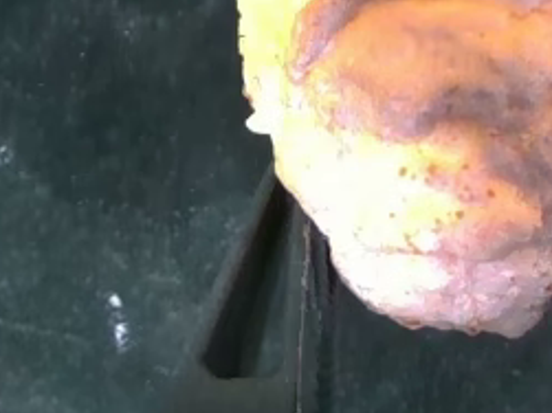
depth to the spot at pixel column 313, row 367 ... 3.1 in
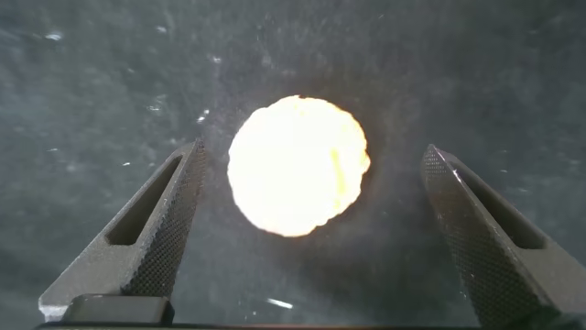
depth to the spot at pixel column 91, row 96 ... 7.5 in
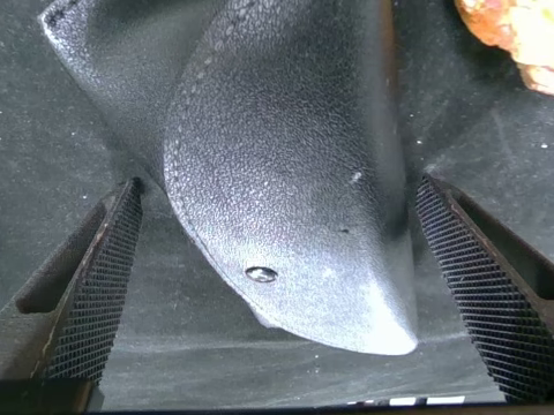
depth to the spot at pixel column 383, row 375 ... 11.4 in
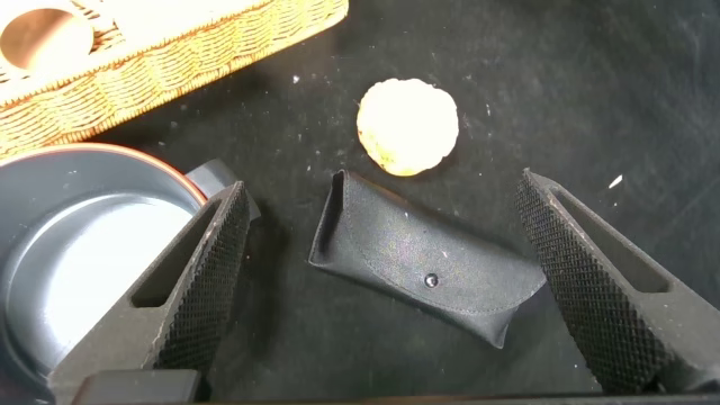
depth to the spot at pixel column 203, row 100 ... 11.0 in
